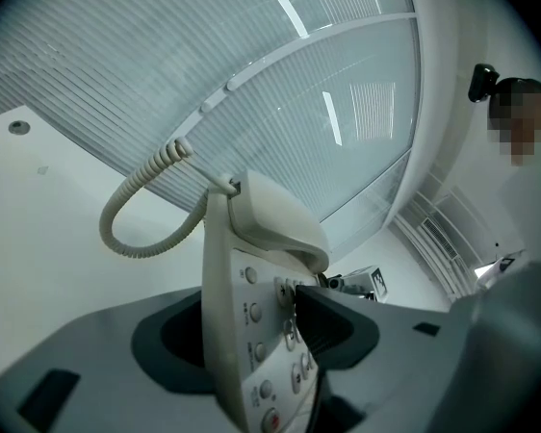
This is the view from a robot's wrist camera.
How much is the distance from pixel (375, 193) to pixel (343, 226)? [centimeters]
Looks like 47cm.
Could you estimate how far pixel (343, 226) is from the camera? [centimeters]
I'd say 147cm.
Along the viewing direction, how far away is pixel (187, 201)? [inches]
I'd say 22in.
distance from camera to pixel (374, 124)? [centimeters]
66cm from the camera.
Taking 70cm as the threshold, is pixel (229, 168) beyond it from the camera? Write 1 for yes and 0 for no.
0
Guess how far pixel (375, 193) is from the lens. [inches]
Looks like 50in.
